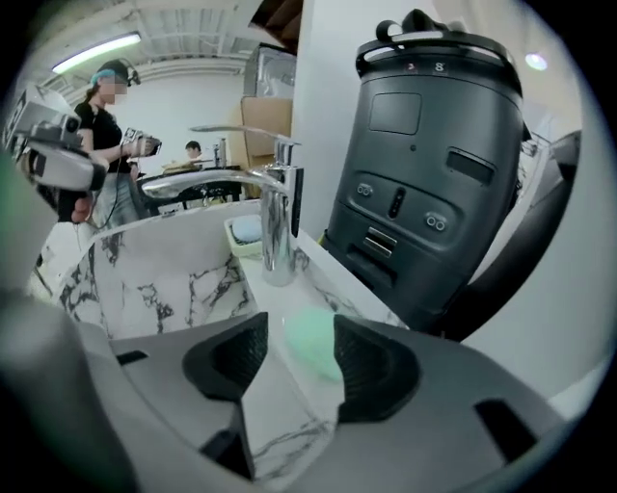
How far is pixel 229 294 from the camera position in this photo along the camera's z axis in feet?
1.024

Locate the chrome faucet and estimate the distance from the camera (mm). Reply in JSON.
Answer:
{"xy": [275, 217], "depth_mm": 143}

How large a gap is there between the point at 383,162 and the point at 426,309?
0.473 metres

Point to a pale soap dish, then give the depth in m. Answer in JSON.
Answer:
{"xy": [246, 232], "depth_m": 0.264}

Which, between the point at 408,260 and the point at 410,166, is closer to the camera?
the point at 410,166

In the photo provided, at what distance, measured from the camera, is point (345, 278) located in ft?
0.556

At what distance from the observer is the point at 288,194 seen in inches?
5.16

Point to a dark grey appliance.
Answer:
[434,145]

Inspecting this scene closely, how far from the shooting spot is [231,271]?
1.215ft

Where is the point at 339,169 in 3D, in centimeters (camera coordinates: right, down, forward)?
(20.1, -40.2, 70.0)

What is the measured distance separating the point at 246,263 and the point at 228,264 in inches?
7.89

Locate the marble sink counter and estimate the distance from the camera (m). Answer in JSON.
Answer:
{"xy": [318, 284], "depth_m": 0.186}

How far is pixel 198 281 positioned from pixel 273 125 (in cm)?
65.6

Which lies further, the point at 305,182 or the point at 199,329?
the point at 305,182

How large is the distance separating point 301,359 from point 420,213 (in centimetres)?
41.4

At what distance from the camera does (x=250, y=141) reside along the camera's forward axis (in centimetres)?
50.9

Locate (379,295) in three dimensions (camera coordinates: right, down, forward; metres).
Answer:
(0.283, 0.178, 0.479)

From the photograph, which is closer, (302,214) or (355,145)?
(355,145)

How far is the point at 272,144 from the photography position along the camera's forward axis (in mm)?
560

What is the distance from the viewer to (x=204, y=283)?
0.321 metres

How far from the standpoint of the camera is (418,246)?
0.336 meters
